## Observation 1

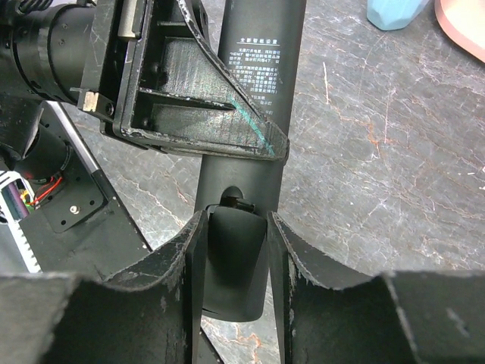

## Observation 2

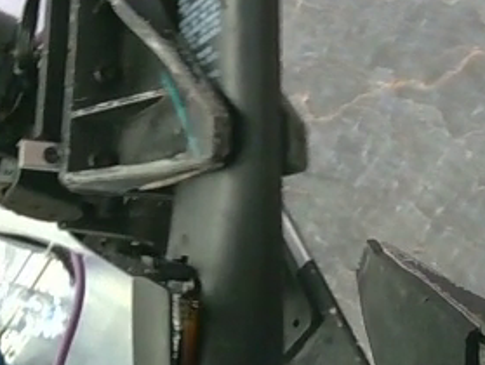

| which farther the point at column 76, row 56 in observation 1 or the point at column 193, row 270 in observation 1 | the point at column 76, row 56 in observation 1 |
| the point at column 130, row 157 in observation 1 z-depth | 38.9cm |
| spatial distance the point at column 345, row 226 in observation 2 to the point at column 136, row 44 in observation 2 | 27.6cm |
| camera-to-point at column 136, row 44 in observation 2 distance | 22.0cm |
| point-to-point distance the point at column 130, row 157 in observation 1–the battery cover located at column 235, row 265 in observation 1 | 29.7cm |
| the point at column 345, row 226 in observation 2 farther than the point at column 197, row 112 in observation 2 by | 29.7cm |
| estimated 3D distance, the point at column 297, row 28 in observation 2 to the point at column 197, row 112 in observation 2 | 46.6cm |
